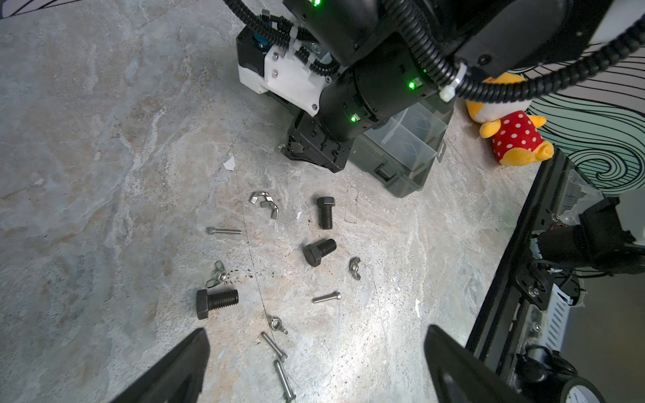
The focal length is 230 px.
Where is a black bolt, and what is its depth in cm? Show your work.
Position in the image: (209, 301)
Edges: (196, 304), (234, 304)
Apparent size = 234 − 196 = 38 px
Real size ≈ 3.7 cm
Distance = focal length × real size / apparent size = 230 × 3.7 / 38 = 22.4 cm
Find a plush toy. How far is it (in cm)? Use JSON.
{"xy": [520, 147], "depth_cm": 42.2}
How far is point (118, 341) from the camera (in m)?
0.215
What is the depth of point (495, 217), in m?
0.415
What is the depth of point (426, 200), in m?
0.382
